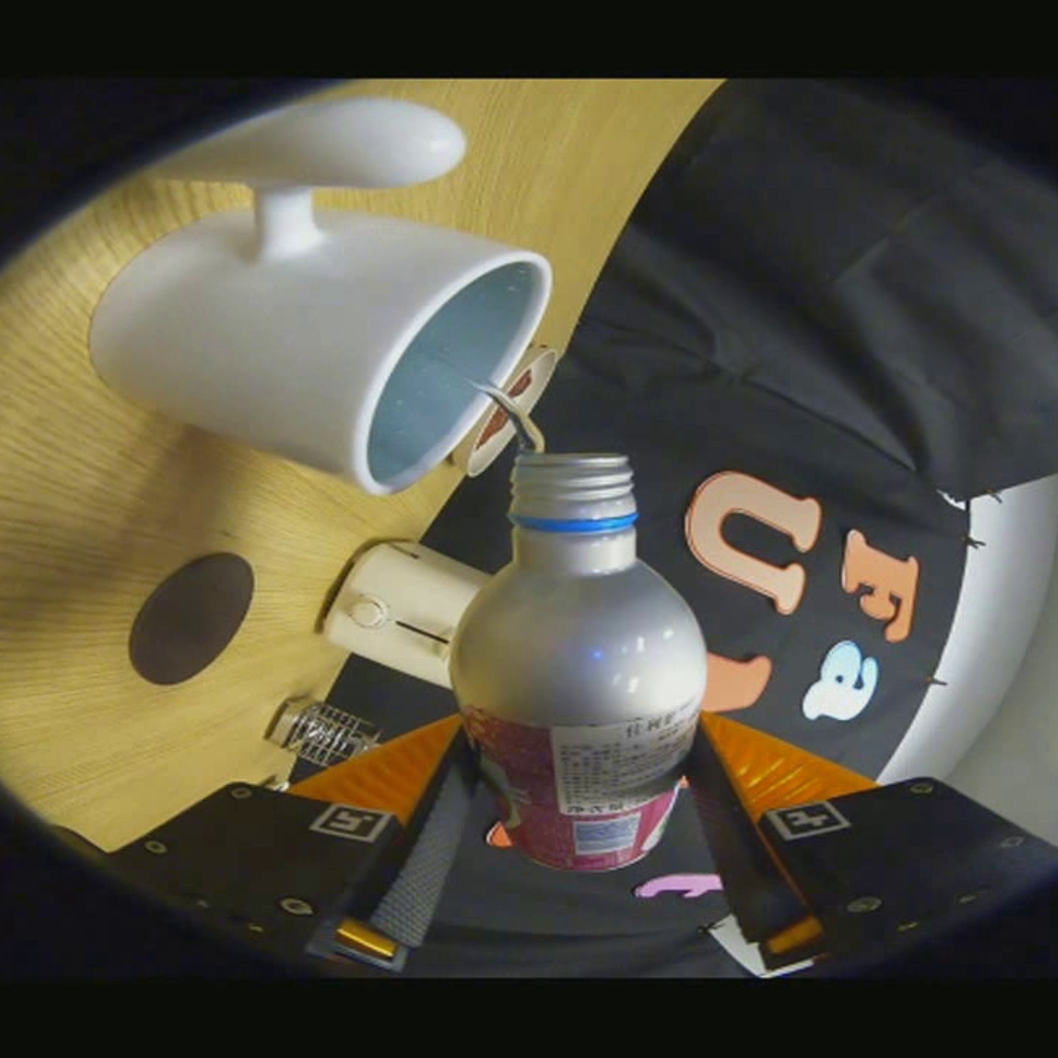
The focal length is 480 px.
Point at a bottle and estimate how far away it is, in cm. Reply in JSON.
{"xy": [578, 644], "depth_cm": 9.7}
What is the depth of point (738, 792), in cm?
9.0
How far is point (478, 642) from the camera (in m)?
0.106
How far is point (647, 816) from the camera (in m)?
0.118
